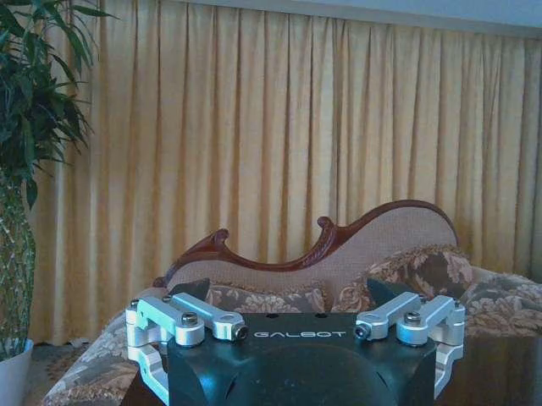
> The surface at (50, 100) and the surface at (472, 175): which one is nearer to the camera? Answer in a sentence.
Out of the surface at (50, 100) and the surface at (472, 175), closest to the camera is the surface at (50, 100).
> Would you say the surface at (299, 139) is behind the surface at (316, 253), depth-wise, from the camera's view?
yes
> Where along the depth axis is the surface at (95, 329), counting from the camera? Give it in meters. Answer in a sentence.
Seen from the camera, the surface at (95, 329) lies at a depth of 2.22 m.
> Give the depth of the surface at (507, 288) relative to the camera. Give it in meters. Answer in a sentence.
The camera sees the surface at (507, 288) at a depth of 1.48 m.
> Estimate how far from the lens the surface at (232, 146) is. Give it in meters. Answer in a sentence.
Along the camera's viewing axis, the surface at (232, 146) is 2.28 m out.
